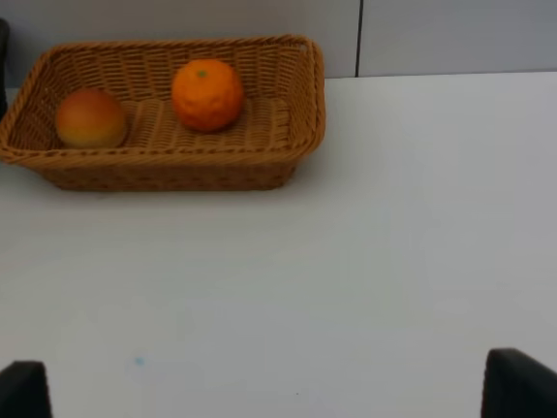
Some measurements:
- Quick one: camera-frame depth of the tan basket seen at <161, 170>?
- Around 51.8 cm.
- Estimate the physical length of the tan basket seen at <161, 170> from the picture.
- Around 28.8 cm.
